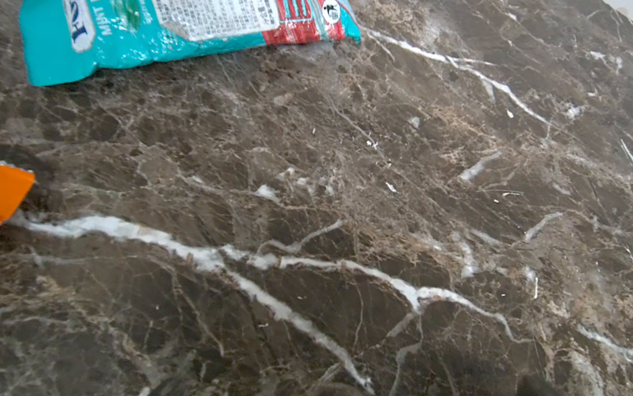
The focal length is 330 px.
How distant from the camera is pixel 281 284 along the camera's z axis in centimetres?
15.6

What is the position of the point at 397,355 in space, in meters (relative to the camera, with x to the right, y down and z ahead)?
(0.039, 0.070, 0.154)

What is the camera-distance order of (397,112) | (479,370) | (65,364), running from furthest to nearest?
(397,112), (479,370), (65,364)

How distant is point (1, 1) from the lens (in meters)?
0.18

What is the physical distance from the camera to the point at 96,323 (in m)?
0.14

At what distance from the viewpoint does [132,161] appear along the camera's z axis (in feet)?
0.54

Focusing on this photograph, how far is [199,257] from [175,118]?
6.8 cm

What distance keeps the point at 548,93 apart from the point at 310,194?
0.22 m

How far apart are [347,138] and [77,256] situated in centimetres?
13.5

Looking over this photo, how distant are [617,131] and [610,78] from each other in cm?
6.0

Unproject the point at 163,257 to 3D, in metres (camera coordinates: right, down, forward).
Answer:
(-0.064, 0.024, 0.150)

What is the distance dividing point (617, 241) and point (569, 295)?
68mm

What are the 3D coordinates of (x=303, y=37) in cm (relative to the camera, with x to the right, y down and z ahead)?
(-0.6, -8.6, 19.6)

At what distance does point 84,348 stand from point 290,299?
78 mm

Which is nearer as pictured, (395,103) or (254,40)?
(254,40)

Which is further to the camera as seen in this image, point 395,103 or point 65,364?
point 395,103

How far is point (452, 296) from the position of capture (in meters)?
0.17

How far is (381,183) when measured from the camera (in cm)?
18.7

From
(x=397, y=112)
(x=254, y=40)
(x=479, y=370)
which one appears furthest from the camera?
(x=397, y=112)

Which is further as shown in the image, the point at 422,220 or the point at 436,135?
the point at 436,135

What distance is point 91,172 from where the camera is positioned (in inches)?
6.21

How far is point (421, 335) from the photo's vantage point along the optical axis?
0.523ft

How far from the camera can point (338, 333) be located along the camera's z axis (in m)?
0.15
